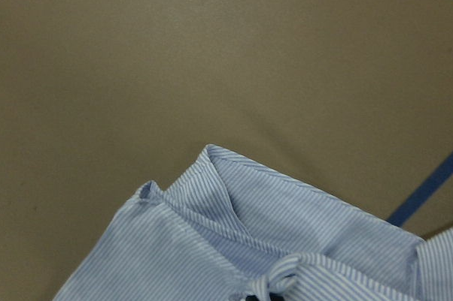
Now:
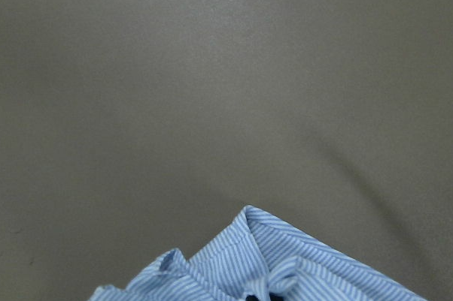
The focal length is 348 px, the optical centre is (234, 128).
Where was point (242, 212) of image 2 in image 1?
[205, 148]
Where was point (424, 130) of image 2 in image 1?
[351, 71]
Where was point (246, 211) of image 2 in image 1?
[208, 148]
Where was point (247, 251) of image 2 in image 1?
[209, 178]
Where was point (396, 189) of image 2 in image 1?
[330, 121]
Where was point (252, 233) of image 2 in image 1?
[214, 166]
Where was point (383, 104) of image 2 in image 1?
[316, 52]
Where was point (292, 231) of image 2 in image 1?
[247, 162]
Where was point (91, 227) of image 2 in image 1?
[82, 173]
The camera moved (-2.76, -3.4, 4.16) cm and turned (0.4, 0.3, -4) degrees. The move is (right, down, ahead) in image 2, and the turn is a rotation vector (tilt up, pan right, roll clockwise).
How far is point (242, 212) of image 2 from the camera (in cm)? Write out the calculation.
Same point in image 1: (205, 148)
Lens distortion: small
With the camera's turn undone = (205, 148) rotated by (-0.4, -0.3, 4) degrees = (202, 148)
Disparity in y = 148 - 212 = -64 px
Pixels from centre = 148 - 128 = 20 px
Depth = (focal length * move down - pixels from centre * move ahead) / disparity = (348 * (-3.4) - 20 * 4.16) / (-64) = (-1183.2 - 83.2) / (-64) = -1266.4 / (-64) = 19.8 cm
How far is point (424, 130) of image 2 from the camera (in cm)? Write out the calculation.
Same point in image 1: (351, 71)
Lens distortion: small
With the camera's turn undone = (351, 71) rotated by (-0.4, -0.3, 4) degrees = (352, 82)
Disparity in x = 352 - 424 = -72 px
Pixels from centre = 352 - 234 = 118 px
Depth = (focal length * move right - pixels from centre * move ahead) / disparity = (348 * (-2.76) - 118 * 4.16) / (-72) = (-960.48 - 490.88) / (-72) = -1451.36 / (-72) = 20.2 cm
